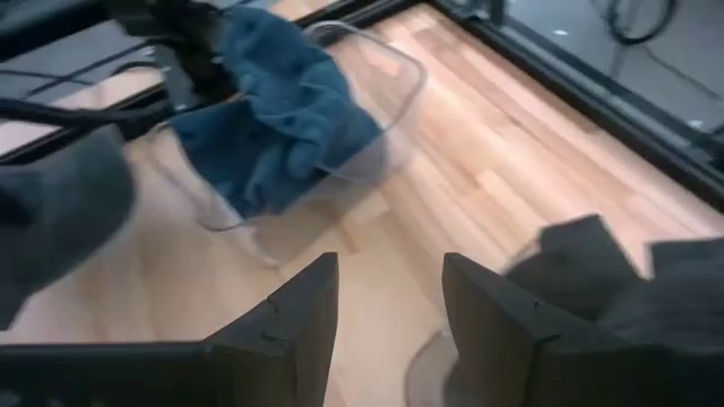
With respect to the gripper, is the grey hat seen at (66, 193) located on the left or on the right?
Left.
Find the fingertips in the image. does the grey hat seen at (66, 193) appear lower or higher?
Higher.
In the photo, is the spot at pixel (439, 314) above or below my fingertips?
Below.
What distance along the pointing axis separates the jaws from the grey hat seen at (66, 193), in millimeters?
About 199 millimeters.
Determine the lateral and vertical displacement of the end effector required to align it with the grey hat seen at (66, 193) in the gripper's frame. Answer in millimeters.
Left by 264 millimeters / down by 45 millimeters.
